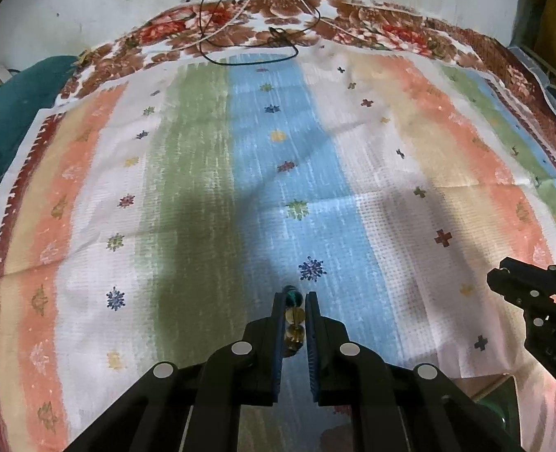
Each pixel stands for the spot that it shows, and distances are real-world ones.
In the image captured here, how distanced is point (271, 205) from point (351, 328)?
0.133 meters

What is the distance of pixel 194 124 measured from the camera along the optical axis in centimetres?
31.0

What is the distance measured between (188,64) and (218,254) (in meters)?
0.427

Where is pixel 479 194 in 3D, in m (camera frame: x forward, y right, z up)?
(0.247, 0.258, 0.045)

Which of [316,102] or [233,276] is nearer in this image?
[233,276]

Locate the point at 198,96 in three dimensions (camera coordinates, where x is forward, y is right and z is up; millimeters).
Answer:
(346, -127, 204)

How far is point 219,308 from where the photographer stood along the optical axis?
0.193 metres

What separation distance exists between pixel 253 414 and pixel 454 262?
227 mm

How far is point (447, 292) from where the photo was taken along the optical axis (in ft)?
0.621

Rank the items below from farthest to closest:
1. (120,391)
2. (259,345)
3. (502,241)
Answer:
(502,241) → (120,391) → (259,345)

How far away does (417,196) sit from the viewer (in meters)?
0.241

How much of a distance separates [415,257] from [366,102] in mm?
246

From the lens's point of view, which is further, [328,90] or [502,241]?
[328,90]

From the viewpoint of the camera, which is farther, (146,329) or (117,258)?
(117,258)

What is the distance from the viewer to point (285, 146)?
282 millimetres

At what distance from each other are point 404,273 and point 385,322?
0.048 meters

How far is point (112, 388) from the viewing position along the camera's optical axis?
15.0 cm

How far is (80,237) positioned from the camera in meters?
0.226

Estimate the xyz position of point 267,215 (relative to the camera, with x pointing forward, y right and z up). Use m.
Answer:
(0.236, -0.010, 0.010)

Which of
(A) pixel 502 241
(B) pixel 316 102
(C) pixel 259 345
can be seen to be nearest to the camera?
(C) pixel 259 345

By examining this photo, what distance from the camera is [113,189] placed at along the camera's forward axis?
0.851 ft

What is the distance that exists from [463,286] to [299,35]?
1.952 feet

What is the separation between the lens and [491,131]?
332 mm
